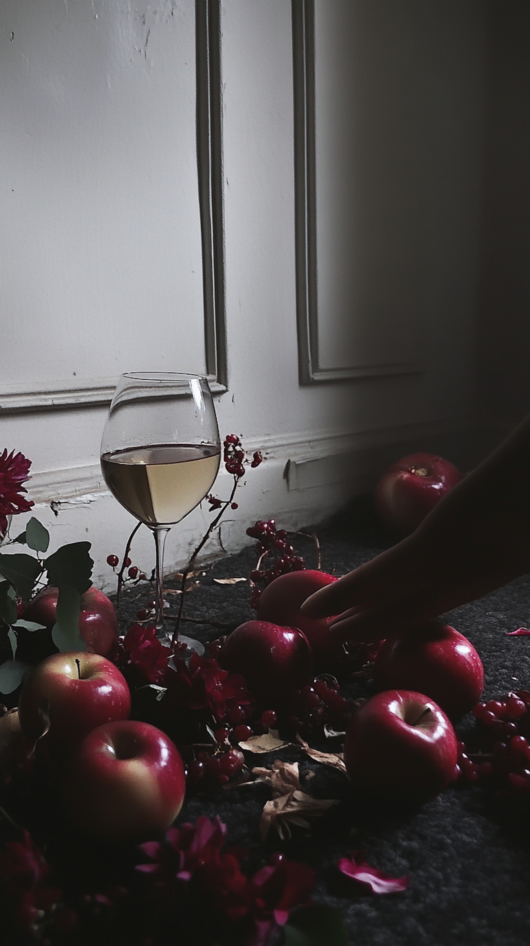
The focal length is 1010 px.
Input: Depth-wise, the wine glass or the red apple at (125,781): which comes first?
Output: The red apple.
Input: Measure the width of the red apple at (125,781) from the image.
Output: 7.6 cm.
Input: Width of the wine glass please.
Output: 9.5 cm.
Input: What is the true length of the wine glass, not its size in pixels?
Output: 21.7 cm.
